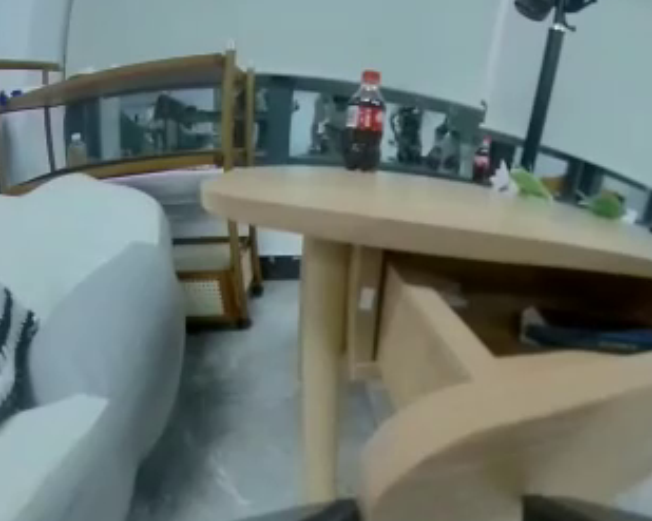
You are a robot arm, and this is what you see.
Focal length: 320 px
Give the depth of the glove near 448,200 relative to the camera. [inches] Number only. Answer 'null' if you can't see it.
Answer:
null
What distance is pixel 570,188 from the camera at? [inches] Number only.
Answer:
59.2
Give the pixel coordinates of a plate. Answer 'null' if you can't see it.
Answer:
null
Next: pixel 277,275 or pixel 150,309, which is closer to the camera?
Answer:
pixel 150,309
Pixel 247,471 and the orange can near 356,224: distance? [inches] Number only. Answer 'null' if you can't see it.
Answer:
null
